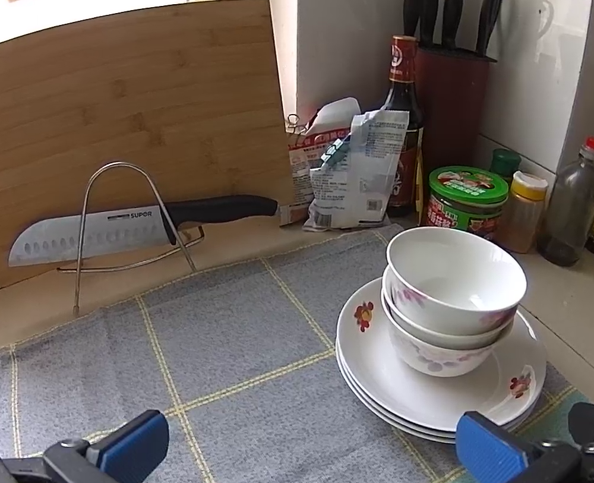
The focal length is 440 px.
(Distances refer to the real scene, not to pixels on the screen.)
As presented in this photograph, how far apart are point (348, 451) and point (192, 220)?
0.928 ft

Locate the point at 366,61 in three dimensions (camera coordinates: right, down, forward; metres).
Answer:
(0.094, -0.257, 0.588)

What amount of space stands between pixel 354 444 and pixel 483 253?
185mm

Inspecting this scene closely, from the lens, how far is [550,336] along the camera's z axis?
0.404 m

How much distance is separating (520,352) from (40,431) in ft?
1.390

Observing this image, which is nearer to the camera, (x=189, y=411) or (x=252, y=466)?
(x=252, y=466)

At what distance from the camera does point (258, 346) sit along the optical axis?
1.307ft

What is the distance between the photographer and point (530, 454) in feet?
0.278

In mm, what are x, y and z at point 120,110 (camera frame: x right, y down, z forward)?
(-180, -139, 418)

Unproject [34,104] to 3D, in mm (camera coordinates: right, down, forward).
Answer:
(-261, -147, 376)

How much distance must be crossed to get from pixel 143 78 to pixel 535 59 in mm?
480

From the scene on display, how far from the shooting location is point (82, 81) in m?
0.394

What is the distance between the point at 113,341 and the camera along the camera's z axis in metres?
0.400

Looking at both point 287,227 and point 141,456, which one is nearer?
point 141,456

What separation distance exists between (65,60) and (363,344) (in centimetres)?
40.1

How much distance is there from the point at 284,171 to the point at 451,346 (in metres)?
0.295

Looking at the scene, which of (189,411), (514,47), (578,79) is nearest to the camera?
(189,411)

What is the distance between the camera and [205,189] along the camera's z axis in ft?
1.558

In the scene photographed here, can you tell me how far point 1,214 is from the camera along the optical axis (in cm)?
38.0

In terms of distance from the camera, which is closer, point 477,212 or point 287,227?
point 477,212

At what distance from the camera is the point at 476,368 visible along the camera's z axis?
341 millimetres

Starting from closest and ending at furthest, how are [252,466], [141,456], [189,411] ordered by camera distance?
[141,456], [252,466], [189,411]

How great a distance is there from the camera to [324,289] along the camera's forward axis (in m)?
0.467
